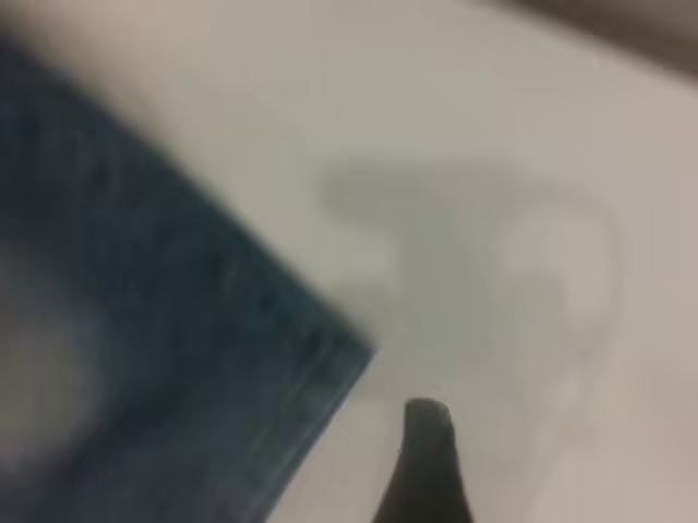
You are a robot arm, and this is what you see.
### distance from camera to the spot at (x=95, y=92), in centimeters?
30.5 cm

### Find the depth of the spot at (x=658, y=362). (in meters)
0.349 m

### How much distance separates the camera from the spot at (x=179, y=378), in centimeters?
30.9 cm

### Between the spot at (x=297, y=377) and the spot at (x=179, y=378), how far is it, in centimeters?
5.5 cm

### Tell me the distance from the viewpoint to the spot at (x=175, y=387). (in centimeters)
30.9 cm

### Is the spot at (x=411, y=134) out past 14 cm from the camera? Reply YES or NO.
YES

